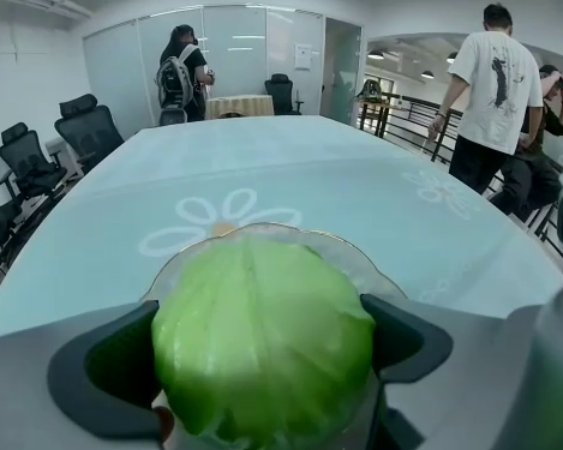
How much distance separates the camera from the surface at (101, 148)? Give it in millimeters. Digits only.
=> 951
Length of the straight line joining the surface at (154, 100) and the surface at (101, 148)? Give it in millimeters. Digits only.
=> 1881
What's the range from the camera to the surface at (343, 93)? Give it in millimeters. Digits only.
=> 3346
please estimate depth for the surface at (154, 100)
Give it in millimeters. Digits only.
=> 2083
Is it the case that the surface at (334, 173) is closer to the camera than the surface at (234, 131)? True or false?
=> true
